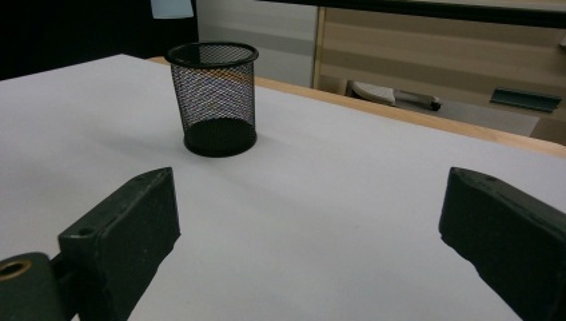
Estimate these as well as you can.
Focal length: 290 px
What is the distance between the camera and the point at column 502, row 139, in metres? roughly 0.401 m
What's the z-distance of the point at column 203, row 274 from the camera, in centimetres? roughly 18.8 cm
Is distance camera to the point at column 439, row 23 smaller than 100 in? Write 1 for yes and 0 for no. 1
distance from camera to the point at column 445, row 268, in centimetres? roughly 19.8 cm
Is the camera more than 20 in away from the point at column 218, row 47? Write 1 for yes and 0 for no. 0
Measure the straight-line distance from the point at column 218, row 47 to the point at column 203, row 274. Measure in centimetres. roughly 23.5 cm
